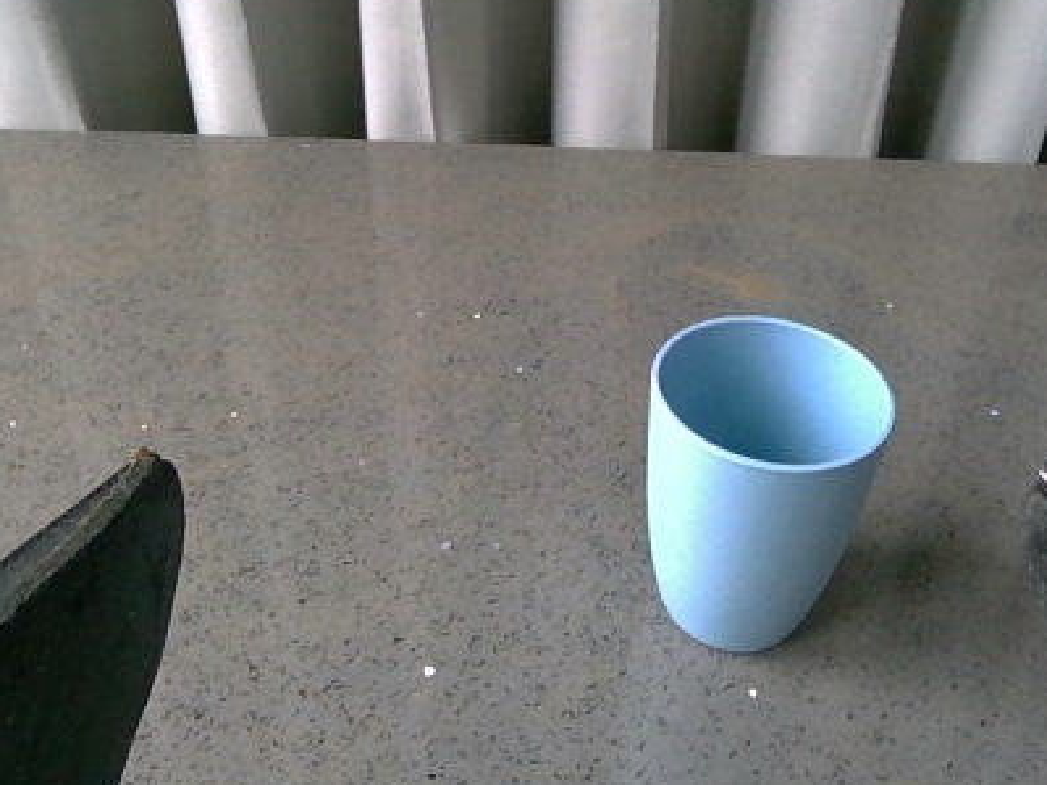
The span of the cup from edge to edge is 0.069 m.
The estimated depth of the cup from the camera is 0.382 m.
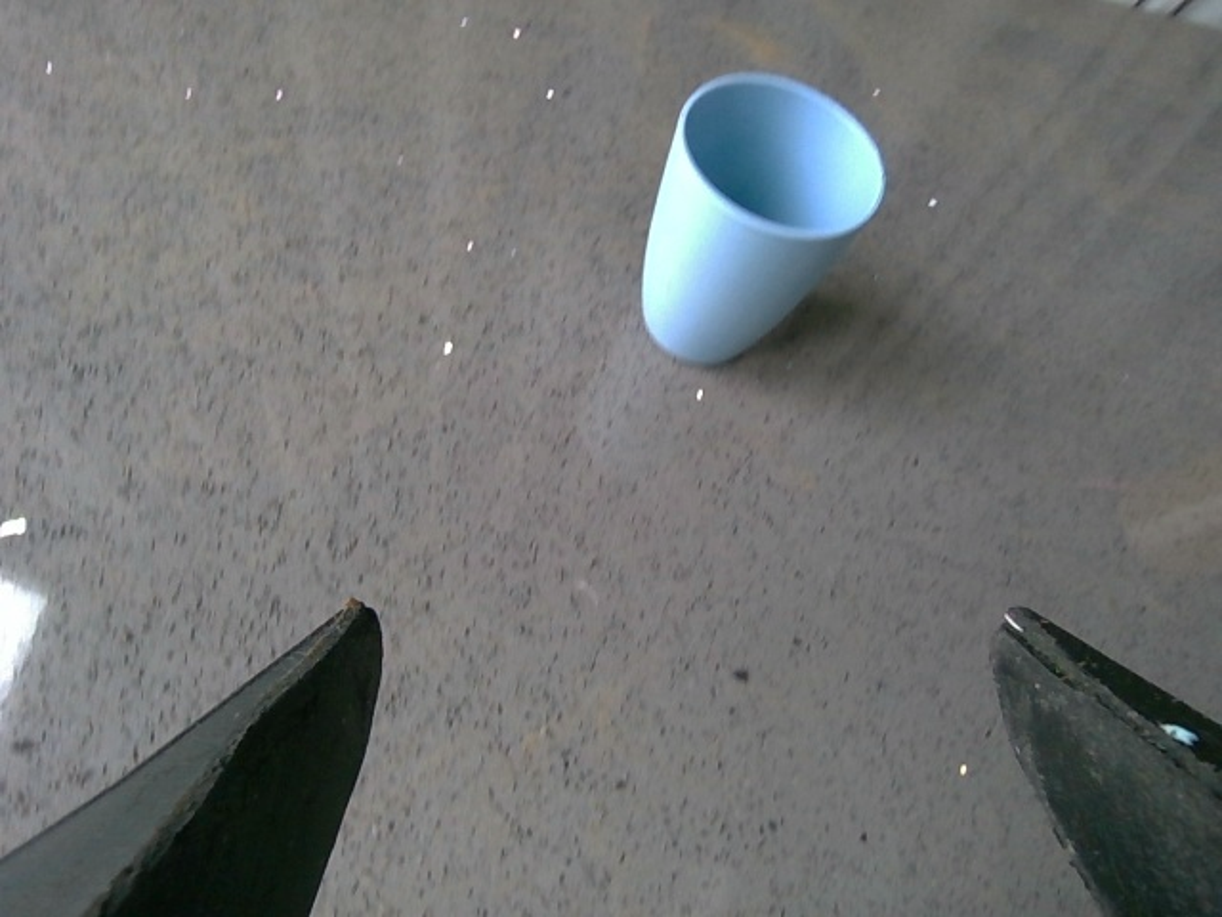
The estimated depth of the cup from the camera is 0.314 m.
